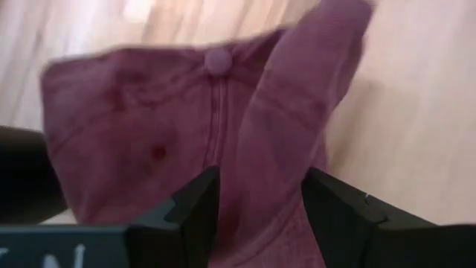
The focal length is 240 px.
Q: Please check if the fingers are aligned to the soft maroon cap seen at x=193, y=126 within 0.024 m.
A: no
